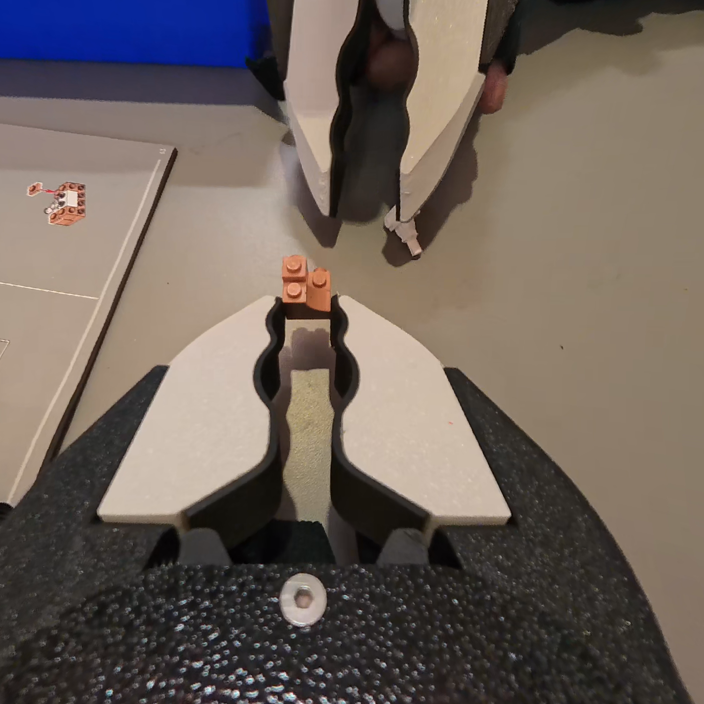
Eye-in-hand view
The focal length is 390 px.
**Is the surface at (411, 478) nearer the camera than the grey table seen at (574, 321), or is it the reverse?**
The surface at (411, 478) is closer to the camera.

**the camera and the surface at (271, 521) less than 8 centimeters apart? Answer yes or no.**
no

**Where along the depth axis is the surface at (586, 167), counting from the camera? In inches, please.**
8.7 inches from the camera.

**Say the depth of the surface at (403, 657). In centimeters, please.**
About 4.7 centimeters from the camera.

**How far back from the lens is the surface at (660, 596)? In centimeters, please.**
I'd estimate 15.2 centimeters.

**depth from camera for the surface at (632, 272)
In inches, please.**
Depth: 7.9 inches.

